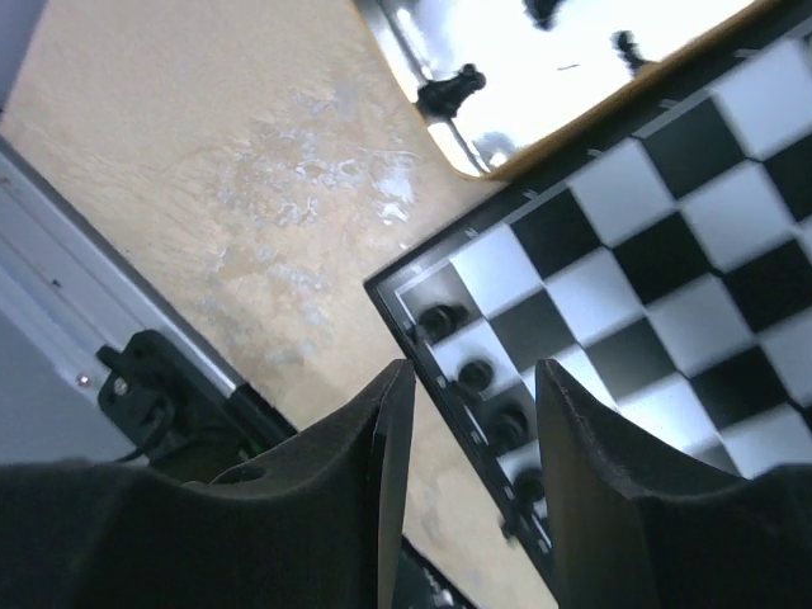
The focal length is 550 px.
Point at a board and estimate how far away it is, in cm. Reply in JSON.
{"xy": [717, 259], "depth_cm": 22.1}
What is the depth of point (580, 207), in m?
0.233
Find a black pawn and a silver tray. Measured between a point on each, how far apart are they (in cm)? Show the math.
Black pawn: pixel (444, 94), depth ~ 24.2 cm
Silver tray: pixel (553, 69), depth ~ 23.7 cm
Gap across the image ~ 4.8 cm
Depth gap = 24.2 - 23.7 = 0.5 cm
Total distance = sqrt(gap across the image**2 + depth gap**2) = sqrt(4.8**2 + 0.5**2) = 4.8 cm
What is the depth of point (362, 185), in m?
0.276
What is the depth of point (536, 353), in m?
0.251
